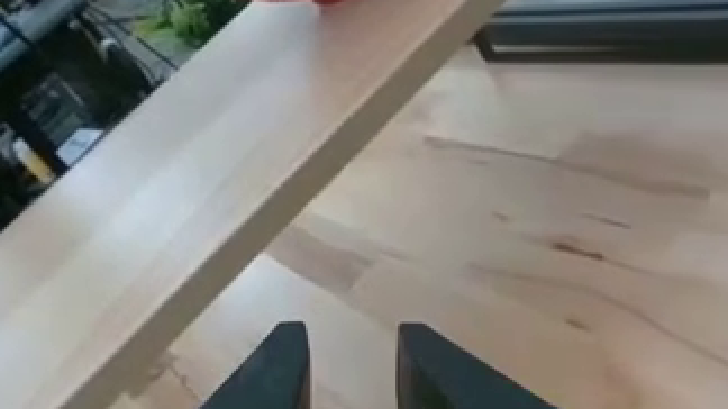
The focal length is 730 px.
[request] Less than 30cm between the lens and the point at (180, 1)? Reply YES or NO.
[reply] NO
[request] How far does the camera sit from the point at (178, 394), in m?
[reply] approx. 0.425m
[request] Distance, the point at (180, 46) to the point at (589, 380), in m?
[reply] approx. 0.525m
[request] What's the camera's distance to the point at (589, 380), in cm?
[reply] approx. 29.6cm
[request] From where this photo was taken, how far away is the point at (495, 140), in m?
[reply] approx. 0.458m
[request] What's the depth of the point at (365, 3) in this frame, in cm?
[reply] approx. 31.2cm
